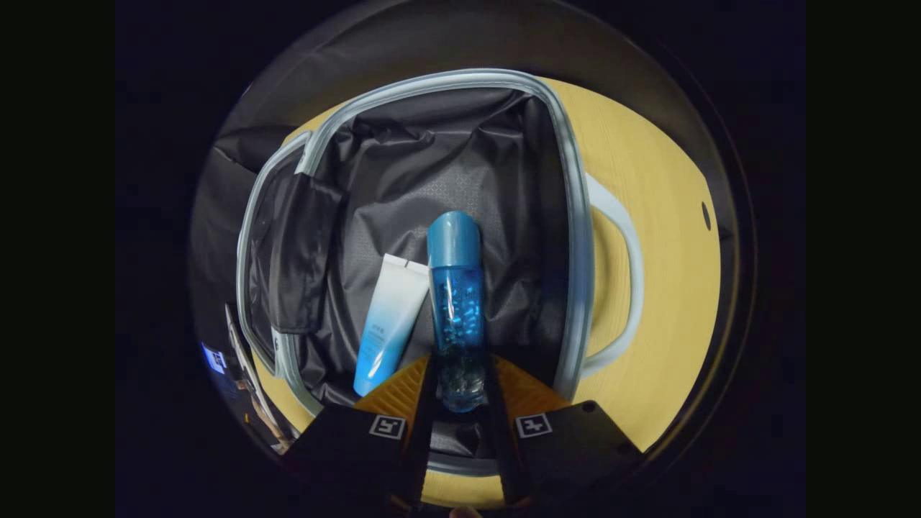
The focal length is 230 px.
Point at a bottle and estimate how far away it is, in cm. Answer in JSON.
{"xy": [455, 270], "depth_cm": 14.0}
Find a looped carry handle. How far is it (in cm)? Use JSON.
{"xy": [602, 200], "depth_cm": 12.6}
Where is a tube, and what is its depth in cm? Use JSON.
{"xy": [401, 288], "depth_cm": 16.7}
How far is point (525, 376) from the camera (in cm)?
10.9
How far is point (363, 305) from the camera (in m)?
0.18
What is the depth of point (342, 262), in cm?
18.4
